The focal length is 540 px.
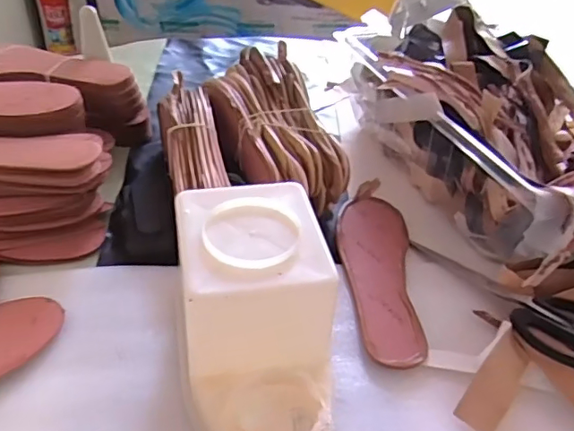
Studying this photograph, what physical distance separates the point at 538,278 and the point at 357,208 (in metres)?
0.193

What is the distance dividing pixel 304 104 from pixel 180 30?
585 millimetres

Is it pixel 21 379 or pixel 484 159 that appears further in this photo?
pixel 484 159

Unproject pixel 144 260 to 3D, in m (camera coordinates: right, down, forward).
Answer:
(-0.130, 0.041, 0.488)

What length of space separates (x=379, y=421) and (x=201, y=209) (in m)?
0.199

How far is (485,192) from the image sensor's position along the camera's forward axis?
510 mm

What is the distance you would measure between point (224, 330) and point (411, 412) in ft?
0.527

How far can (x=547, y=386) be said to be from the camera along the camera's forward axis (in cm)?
41.3

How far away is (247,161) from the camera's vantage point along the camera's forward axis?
1.845ft

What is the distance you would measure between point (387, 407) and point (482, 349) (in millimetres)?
91

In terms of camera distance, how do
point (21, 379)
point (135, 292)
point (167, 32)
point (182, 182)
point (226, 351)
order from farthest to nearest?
1. point (167, 32)
2. point (182, 182)
3. point (135, 292)
4. point (21, 379)
5. point (226, 351)

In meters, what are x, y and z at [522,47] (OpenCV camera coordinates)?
(0.291, -0.208, 0.674)

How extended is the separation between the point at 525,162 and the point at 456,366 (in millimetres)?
228

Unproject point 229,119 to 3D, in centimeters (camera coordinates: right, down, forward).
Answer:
(-6.3, -10.5, 59.3)

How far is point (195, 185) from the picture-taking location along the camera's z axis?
50.8 cm

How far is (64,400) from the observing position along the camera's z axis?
38.2 centimetres

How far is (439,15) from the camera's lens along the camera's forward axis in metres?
0.707

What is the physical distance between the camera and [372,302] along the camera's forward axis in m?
0.467

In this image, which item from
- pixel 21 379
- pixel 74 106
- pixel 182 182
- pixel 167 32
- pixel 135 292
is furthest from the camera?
pixel 167 32

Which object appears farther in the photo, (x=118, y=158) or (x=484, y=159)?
(x=118, y=158)

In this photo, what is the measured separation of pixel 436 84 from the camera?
1.828 feet

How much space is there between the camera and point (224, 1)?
3.535ft

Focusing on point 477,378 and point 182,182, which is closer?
point 477,378
